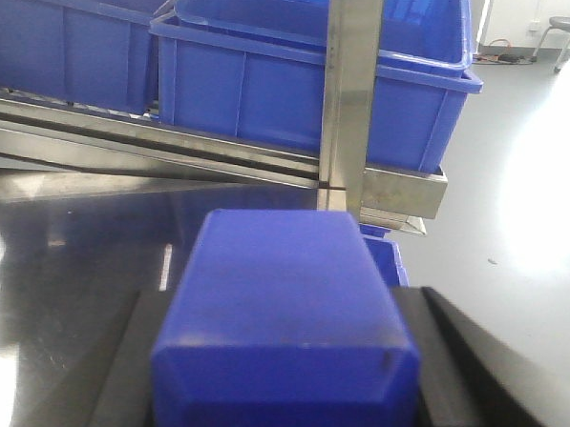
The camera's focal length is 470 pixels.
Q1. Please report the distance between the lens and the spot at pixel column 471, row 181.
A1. about 238.1cm

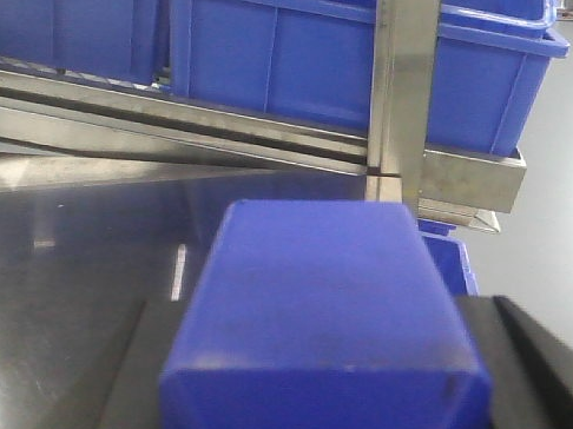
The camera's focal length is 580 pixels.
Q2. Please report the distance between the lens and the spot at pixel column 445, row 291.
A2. about 8.8cm

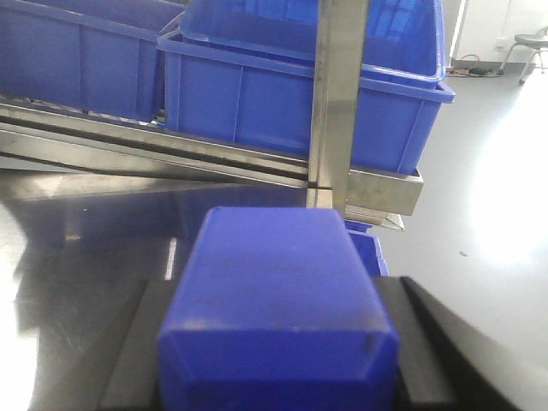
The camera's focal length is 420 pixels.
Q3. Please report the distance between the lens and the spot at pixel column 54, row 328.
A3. about 40.4cm

